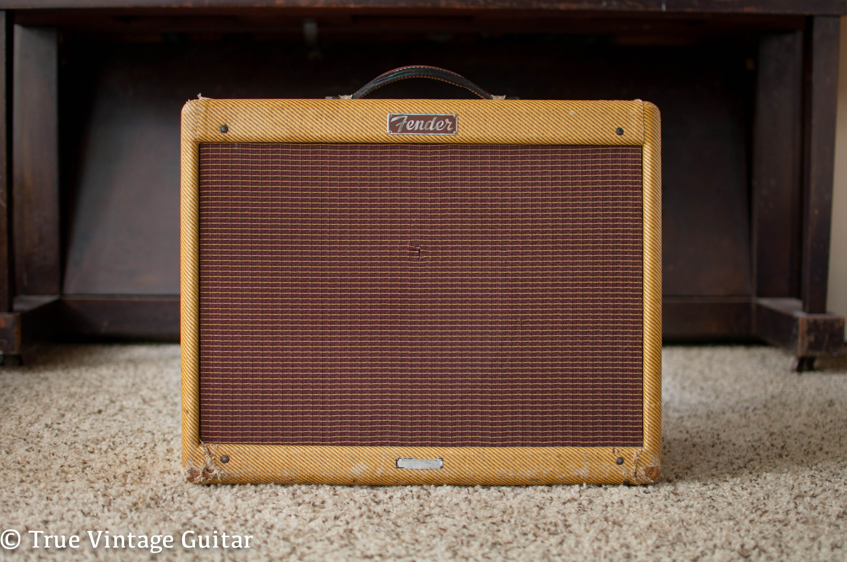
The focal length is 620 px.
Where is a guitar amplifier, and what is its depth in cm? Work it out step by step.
Position in the image: (422, 290)
Endpoints: (181, 287), (659, 294)
Apparent size = sqrt((659 - 181)^2 + (294 - 287)^2) = 478 px
True size: about 51.3 cm
Depth = focal length * true size / apparent size = 620 * 51.3 / 478 = 66.5 cm
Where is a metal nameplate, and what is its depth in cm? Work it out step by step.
Position in the image: (423, 124)
Endpoints: (388, 124), (458, 124)
Apparent size = 458 - 388 = 70 px
True size: about 7.5 cm
Depth = focal length * true size / apparent size = 620 * 7.5 / 70 = 66.4 cm
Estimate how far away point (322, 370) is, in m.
0.664
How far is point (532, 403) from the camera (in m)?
0.665
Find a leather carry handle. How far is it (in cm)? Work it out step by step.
Position in the image: (422, 74)
Endpoints: (340, 96), (503, 96)
Apparent size = 503 - 340 = 163 px
True size: about 17.8 cm
Depth = focal length * true size / apparent size = 620 * 17.8 / 163 = 67.7 cm
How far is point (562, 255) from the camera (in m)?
0.662
